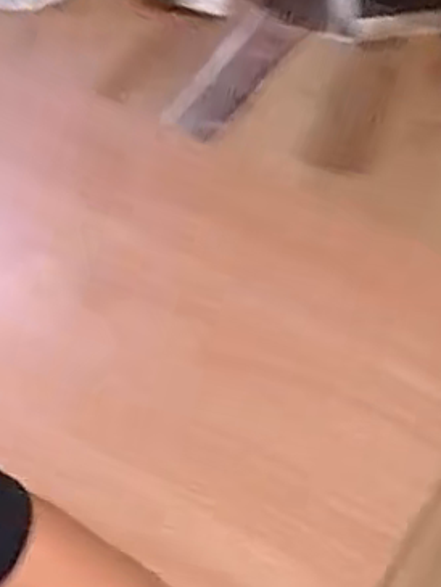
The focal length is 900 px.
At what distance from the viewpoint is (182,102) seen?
0.675 meters

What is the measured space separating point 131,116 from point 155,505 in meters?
0.292

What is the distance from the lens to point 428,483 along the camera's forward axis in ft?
1.568

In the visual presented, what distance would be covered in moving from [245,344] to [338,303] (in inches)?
2.62

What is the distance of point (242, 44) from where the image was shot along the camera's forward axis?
0.687m

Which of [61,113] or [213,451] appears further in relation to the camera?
[61,113]

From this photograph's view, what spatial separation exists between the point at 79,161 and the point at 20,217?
0.055 metres

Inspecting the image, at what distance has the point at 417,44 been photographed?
0.656 meters

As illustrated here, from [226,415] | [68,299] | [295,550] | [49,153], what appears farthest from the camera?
[49,153]

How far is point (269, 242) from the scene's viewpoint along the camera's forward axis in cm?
56.6

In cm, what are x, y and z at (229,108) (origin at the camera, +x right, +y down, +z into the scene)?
(0.8, -13.1, 67.7)

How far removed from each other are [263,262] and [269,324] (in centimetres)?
4.2

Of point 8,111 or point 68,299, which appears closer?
point 68,299

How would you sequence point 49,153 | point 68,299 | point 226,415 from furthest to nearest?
point 49,153 → point 68,299 → point 226,415

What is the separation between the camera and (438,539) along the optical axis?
0.473 m

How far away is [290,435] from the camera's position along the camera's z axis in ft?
1.649

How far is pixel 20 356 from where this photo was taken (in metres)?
0.566

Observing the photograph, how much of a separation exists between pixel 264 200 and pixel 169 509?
8.26 inches

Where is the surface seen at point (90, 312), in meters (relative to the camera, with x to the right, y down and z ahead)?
(-0.079, 0.014, 0.573)

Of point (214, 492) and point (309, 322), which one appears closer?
point (214, 492)

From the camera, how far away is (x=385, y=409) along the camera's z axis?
1.669 feet

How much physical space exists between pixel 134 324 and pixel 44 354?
0.058m

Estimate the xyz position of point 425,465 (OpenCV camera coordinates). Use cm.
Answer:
(11.4, 9.6, 48.4)
